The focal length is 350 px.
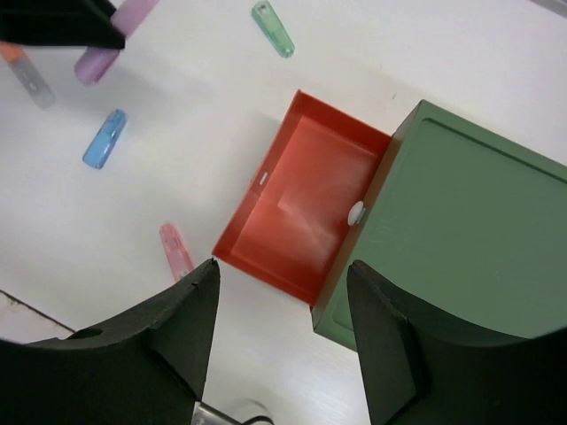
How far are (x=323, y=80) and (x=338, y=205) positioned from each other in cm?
20.0

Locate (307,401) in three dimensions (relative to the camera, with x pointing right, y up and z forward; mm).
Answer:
(23, -240, 449)

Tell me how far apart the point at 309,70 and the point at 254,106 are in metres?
0.09

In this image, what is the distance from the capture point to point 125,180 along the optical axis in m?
0.47

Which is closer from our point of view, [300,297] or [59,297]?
[300,297]

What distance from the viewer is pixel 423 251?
0.25 meters

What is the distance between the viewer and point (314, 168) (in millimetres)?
394

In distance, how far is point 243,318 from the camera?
1.503 feet

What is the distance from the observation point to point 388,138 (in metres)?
0.34

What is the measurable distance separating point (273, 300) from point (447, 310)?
258 mm

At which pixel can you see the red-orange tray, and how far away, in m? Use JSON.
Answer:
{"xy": [301, 205], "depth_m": 0.391}

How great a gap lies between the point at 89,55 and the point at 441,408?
14.19 inches

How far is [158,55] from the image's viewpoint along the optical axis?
1.596ft

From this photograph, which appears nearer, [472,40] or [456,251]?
[456,251]

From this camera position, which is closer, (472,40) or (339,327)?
(339,327)

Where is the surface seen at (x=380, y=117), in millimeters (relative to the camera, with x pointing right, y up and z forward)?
(124, 137, 478)

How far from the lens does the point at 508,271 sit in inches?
9.70

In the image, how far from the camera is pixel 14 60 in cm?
48.2
